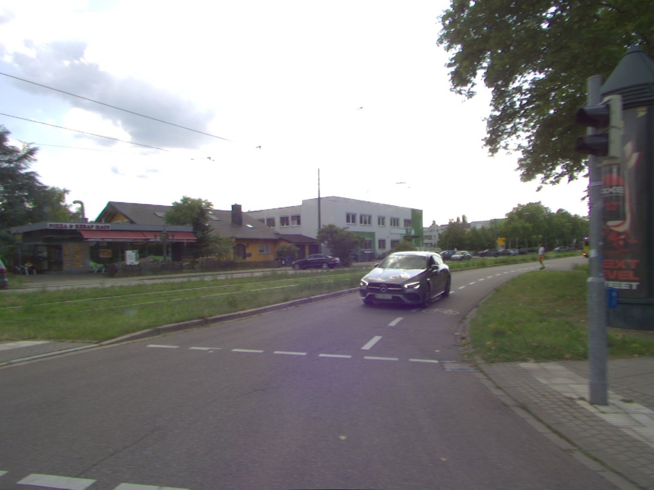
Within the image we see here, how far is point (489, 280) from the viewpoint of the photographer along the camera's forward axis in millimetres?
19067

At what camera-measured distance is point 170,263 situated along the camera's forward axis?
33.4m

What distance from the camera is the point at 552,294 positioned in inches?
475

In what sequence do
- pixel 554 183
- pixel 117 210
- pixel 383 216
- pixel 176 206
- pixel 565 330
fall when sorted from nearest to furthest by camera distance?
1. pixel 565 330
2. pixel 554 183
3. pixel 176 206
4. pixel 117 210
5. pixel 383 216

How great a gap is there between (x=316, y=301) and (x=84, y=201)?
101 feet

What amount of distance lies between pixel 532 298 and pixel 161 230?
3321cm

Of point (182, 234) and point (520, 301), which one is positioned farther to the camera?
point (182, 234)

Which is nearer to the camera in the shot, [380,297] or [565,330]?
[565,330]

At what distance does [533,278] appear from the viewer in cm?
1748

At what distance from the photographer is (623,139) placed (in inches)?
148

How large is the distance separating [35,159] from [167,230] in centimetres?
3210

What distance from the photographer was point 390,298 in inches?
410

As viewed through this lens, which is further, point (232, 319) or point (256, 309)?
point (256, 309)

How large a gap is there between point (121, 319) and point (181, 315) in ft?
4.63

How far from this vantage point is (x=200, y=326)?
8096mm

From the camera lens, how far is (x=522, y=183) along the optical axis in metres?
22.9

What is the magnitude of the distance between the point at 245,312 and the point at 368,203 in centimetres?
5746

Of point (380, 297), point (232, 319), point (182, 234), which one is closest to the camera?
point (232, 319)

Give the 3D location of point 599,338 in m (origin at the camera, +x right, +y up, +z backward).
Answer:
(4.50, -1.49, -6.52)

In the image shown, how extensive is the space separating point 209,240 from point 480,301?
3226cm

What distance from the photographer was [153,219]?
144ft

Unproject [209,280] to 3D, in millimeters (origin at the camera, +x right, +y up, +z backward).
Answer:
(-5847, -1712, -19967)

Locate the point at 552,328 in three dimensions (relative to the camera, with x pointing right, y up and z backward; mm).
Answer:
(4220, -1492, -7407)
